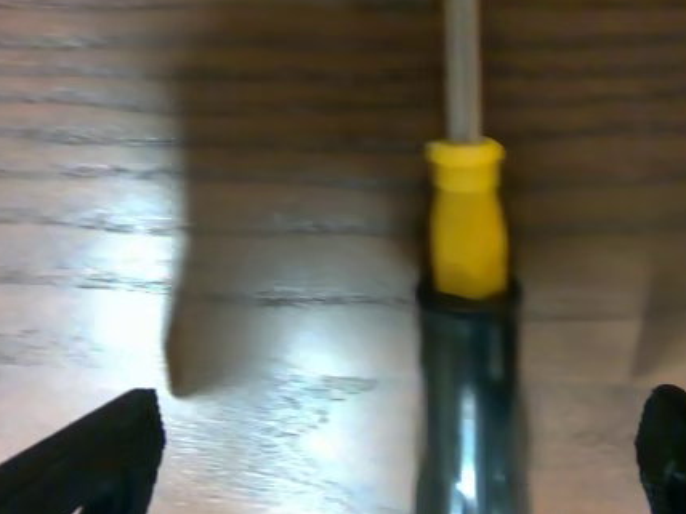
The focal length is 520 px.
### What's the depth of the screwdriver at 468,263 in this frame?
8.1 cm

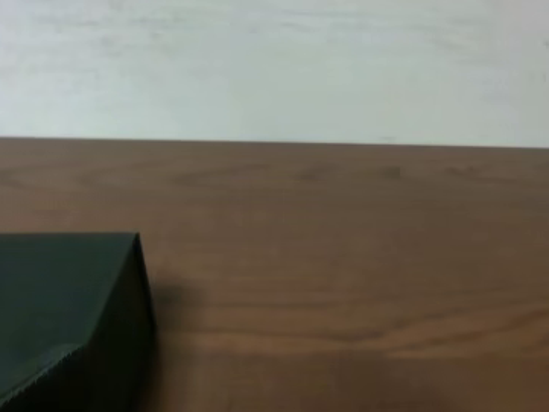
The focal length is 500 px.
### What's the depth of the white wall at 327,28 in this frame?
54.4 cm

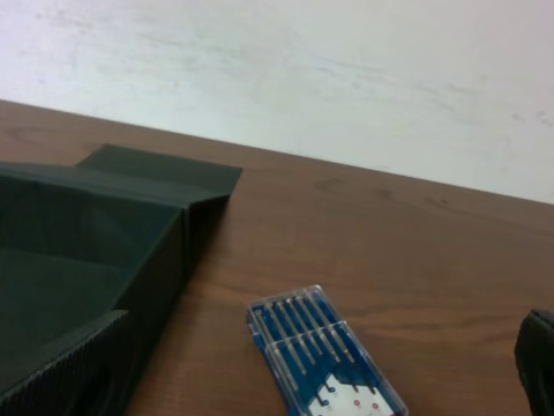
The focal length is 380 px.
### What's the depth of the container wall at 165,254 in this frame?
27.5 cm

